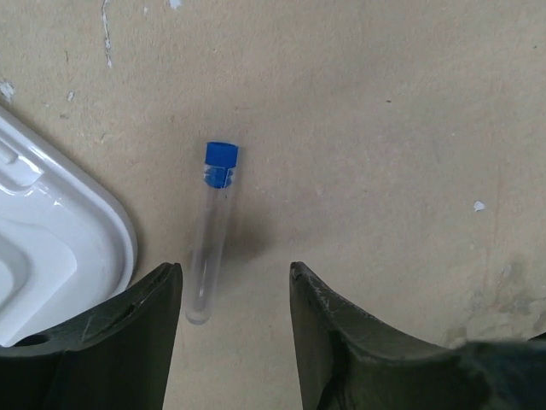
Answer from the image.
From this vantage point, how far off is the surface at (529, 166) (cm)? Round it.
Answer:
roughly 18 centimetres
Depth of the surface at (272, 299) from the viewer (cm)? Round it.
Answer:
roughly 18 centimetres
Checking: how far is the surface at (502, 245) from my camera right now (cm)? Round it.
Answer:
roughly 19 centimetres
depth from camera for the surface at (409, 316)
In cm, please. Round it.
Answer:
roughly 20 centimetres
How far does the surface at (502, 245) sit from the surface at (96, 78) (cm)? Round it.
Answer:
roughly 20 centimetres
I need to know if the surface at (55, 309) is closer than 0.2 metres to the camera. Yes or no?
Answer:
yes
